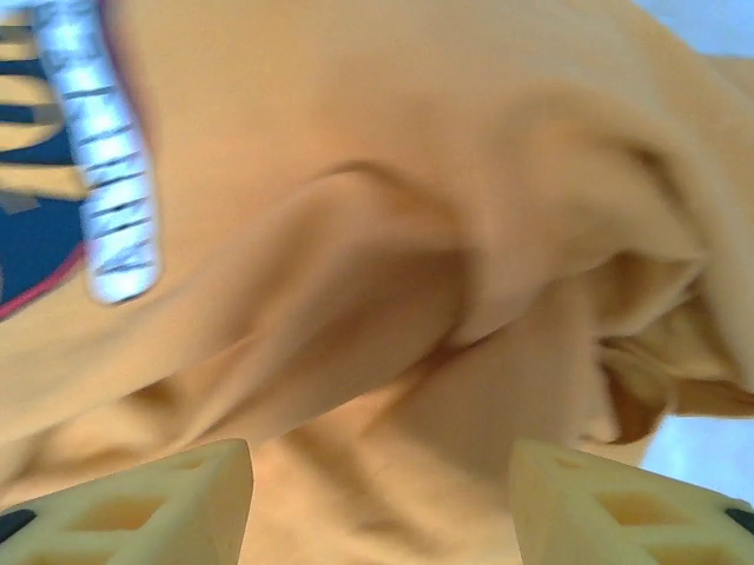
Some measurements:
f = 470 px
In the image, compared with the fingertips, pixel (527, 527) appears lower.
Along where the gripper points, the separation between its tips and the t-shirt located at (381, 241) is 2 in.
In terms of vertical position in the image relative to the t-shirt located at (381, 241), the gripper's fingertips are further down.
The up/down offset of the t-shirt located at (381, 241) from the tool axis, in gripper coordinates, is 1 in up.
